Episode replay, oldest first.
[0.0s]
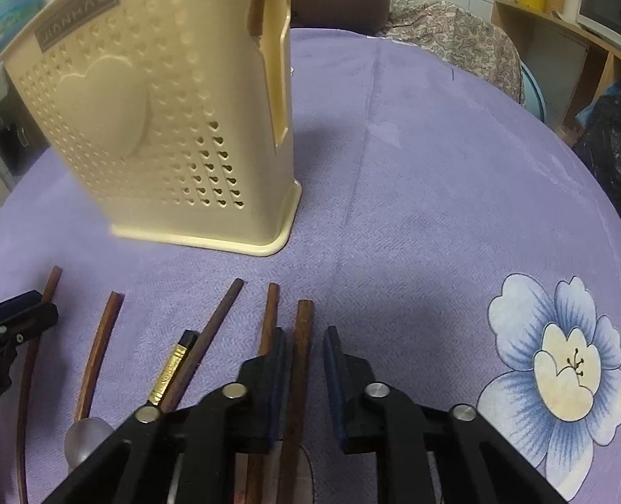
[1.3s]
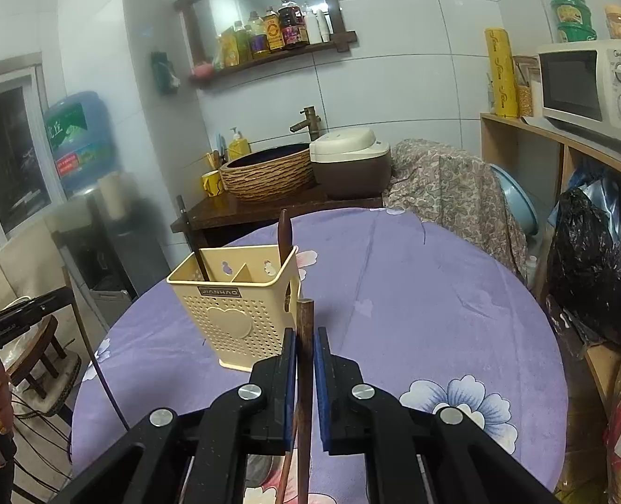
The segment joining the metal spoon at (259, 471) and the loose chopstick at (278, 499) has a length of 4 centimetres.
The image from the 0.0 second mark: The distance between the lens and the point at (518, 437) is 9 centimetres.
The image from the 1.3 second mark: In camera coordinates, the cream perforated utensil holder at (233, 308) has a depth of 28 centimetres.
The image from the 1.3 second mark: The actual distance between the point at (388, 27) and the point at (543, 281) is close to 115 centimetres.
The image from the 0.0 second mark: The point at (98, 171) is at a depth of 12 centimetres.
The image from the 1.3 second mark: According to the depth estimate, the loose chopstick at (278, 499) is 20 centimetres from the camera.
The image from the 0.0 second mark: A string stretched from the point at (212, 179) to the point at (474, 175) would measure 18 centimetres.
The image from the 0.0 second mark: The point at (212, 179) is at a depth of 12 centimetres.
